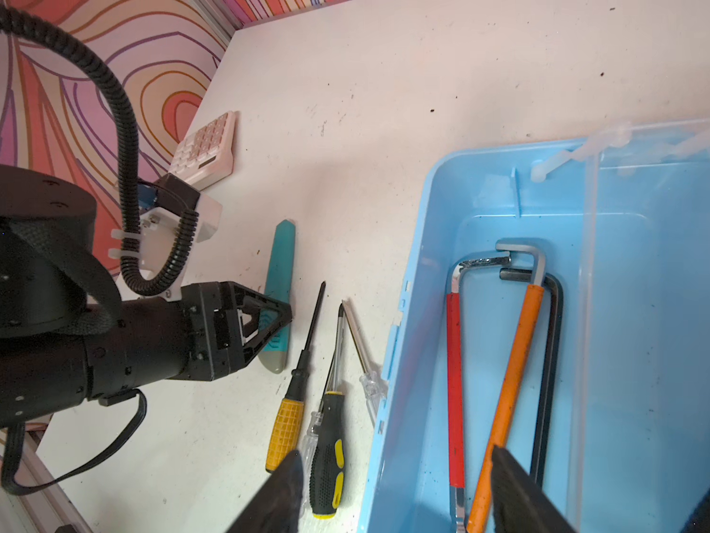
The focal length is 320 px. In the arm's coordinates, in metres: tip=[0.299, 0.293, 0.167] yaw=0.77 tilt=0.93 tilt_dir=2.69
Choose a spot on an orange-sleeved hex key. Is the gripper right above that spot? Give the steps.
Orange-sleeved hex key: at (534, 290)
Where the gripper would land: (479, 441)
Offset right in the picture: about 0.051 m
Offset up in the picture: about 0.091 m
Picture right, in the arm's axes = (cos(yaw), sin(yaw)) = (cos(0.77), sin(0.77)) = (0.718, 0.696)
Picture up, in the arm's axes = (-sin(yaw), cos(yaw)) = (-0.696, 0.718)
Move = offset right * picture right + offset up * picture up = 0.051 * (0.718, 0.696) + 0.091 * (-0.696, 0.718) = (-0.027, 0.101) m
Target = tip + move = (0.299, 0.293) + (-0.027, 0.101) = (0.272, 0.394) m
Distance to move = sqrt((-0.027)^2 + 0.101^2) = 0.105 m
Lined up (within 0.02 m)? 0.105 >= 0.02, so no
